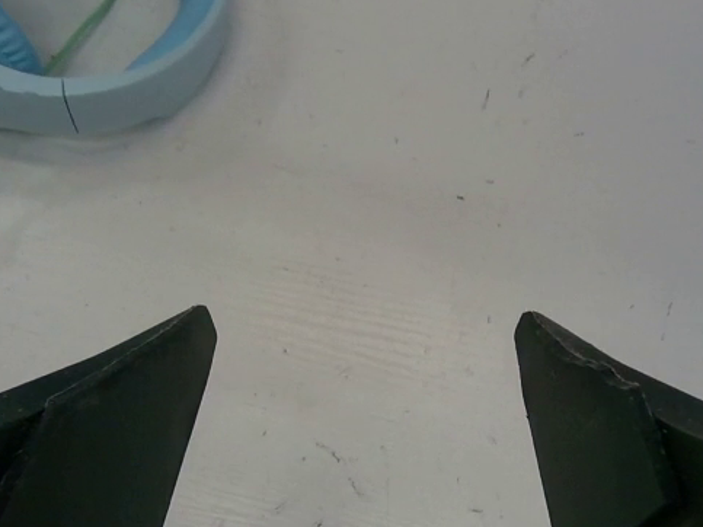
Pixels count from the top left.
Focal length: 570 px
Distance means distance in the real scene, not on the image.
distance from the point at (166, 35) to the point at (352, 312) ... 17.9cm
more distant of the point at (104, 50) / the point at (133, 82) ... the point at (104, 50)
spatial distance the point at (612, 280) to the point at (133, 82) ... 28.6cm
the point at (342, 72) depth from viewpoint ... 35.1cm
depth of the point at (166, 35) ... 30.9cm
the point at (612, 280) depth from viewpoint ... 33.1cm
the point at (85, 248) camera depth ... 31.7cm
